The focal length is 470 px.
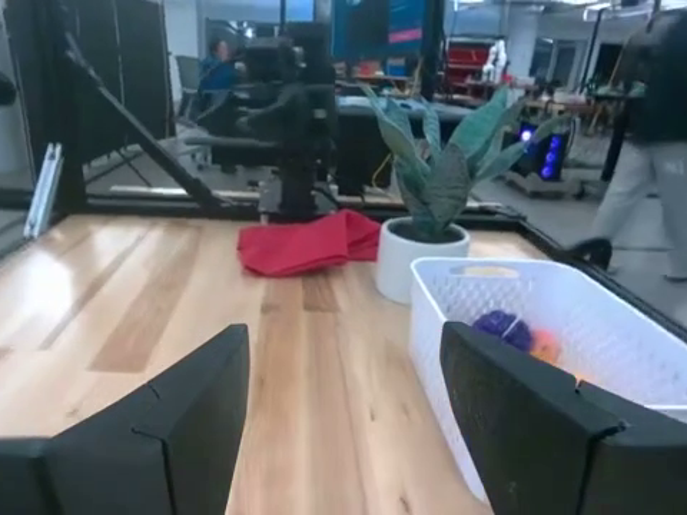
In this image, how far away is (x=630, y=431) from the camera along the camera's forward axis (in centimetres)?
6.2

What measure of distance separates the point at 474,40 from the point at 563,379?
5.291 m

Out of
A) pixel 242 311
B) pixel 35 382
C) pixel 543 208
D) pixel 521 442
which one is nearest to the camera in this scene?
pixel 521 442

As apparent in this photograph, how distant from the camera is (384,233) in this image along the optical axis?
20.60 inches

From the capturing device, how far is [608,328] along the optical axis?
373 mm

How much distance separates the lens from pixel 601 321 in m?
0.379

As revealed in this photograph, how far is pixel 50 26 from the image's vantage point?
1.995ft

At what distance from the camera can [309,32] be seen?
58.4cm

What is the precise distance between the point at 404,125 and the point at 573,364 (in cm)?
30.6

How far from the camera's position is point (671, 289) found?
2.868 meters

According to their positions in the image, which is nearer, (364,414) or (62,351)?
(364,414)

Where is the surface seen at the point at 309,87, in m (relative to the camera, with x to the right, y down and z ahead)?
(-0.042, -0.206, 0.562)

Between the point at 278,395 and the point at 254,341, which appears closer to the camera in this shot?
the point at 278,395

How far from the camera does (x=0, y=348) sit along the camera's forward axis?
37.5 centimetres

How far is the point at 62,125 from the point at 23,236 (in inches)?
7.10

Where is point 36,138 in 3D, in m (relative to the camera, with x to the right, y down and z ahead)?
(-0.460, -0.179, 0.653)

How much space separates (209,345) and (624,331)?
0.356 meters

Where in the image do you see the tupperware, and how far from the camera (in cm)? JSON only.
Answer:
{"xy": [587, 344], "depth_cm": 39.4}
